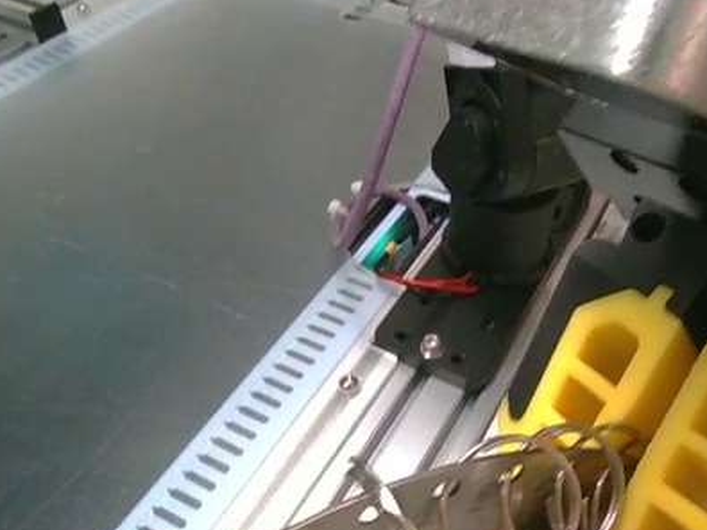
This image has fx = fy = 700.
Say how far pixel x=231, y=509 is from pixel x=468, y=135. Report lengths in centimeters.
21.2 cm
Say how far pixel x=38, y=416 is from pixel x=484, y=258. Report lengths in centimeters.
25.4 cm
Say how far pixel x=471, y=346 is from pixel x=546, y=131. Report lengths in centimeters.
12.4 cm
please estimate depth for pixel x=468, y=135
Report lengths in centimeters.
34.2 cm
Is the separation between pixel x=471, y=346 and the camera under 60 cm?
yes
Going by depth from the camera, is pixel x=38, y=416 the nearer one relative to pixel x=58, y=262?
yes
